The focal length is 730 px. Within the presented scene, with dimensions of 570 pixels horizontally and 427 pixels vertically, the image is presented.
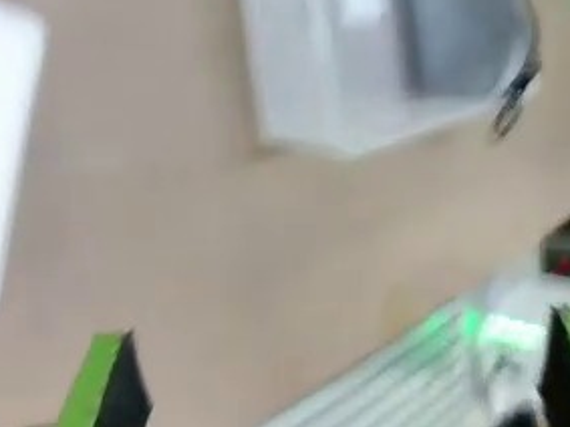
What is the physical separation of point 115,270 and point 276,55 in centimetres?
16.9

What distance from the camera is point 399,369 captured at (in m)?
0.868

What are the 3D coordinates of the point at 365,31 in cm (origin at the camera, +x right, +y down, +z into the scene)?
(6.4, -14.4, 56.5)

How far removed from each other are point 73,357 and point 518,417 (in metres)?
0.866

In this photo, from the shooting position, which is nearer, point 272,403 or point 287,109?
point 287,109

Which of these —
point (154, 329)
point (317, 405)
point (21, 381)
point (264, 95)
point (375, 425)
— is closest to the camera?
point (21, 381)

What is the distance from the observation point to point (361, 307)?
58.1 cm

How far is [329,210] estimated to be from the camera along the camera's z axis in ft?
1.788

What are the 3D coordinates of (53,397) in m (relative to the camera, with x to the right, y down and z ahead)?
(-0.129, 0.106, 0.391)

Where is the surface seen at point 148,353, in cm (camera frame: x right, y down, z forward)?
(-8.3, 8.6, 43.7)

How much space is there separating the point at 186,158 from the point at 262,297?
0.116m

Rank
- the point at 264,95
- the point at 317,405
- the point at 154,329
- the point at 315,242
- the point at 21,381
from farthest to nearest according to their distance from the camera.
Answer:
the point at 317,405 → the point at 315,242 → the point at 264,95 → the point at 154,329 → the point at 21,381

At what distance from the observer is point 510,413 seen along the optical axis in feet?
3.467

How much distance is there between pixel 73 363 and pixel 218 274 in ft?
0.379

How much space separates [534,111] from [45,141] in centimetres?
58.7

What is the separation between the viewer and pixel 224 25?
1.511 ft

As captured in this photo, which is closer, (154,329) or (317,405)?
(154,329)

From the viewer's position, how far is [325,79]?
1.401 ft

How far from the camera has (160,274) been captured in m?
0.439

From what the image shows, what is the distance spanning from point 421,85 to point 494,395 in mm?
551

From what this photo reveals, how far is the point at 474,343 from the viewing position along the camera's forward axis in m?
0.983

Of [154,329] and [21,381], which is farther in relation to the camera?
[154,329]

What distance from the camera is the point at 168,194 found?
0.439 m
